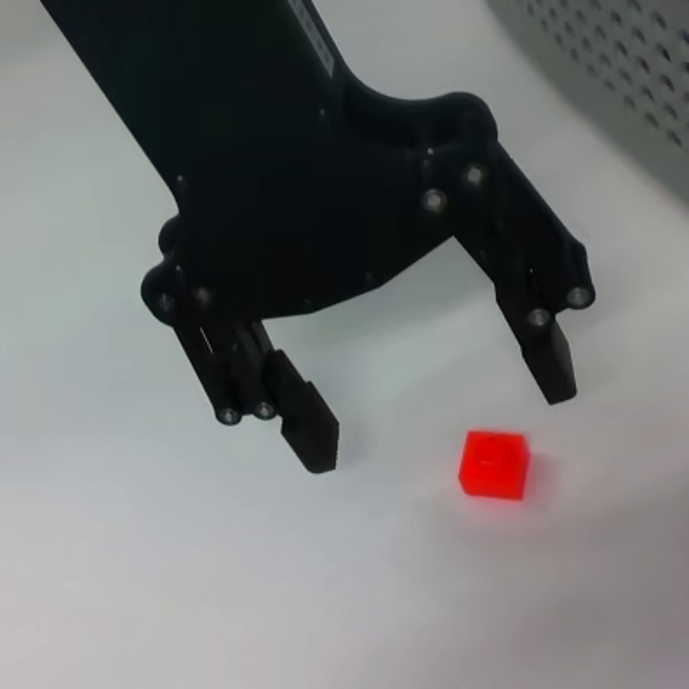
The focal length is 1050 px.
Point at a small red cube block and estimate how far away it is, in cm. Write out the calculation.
Pixel: (498, 458)
Edge pixels: (461, 460), (526, 468)
Size in the image = sqrt((526 - 461)^2 + (468 - 460)^2) = 65 px
Physical size ≈ 1.7 cm
Distance = focal length * physical size / size in the image = 1050 * 1.7 / 65 = 27.5 cm
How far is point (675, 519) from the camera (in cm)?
26.5
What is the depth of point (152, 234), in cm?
42.0
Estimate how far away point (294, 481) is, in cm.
31.8
